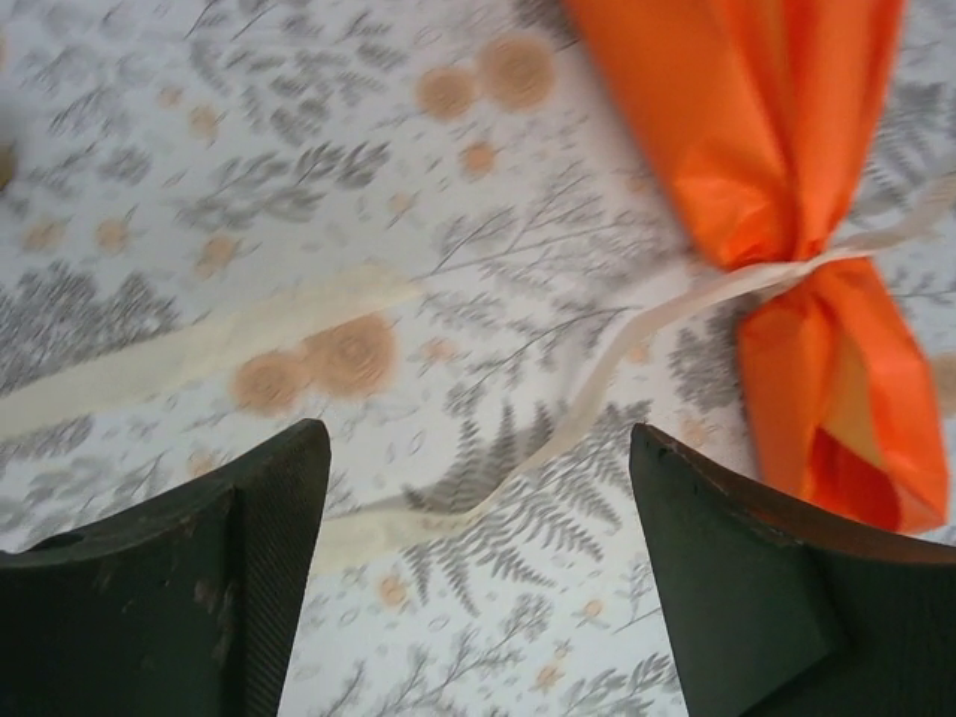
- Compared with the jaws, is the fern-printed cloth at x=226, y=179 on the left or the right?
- Left, no doubt.
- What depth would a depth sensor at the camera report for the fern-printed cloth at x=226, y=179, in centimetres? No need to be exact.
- About 28 cm from the camera.
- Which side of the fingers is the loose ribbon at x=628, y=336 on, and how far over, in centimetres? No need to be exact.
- Probably 8 cm right.
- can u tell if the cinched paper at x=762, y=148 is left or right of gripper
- Going by the photo, right.
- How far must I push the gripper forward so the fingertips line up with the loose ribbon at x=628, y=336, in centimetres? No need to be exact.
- 14 cm forward.
